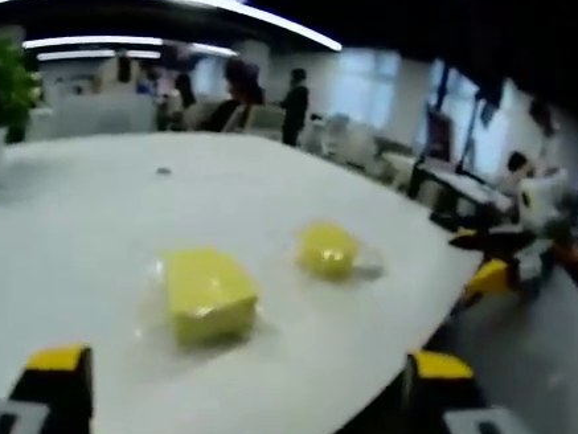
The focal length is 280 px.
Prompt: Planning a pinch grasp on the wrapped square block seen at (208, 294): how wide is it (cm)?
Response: 7

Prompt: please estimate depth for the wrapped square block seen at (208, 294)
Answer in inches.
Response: 9

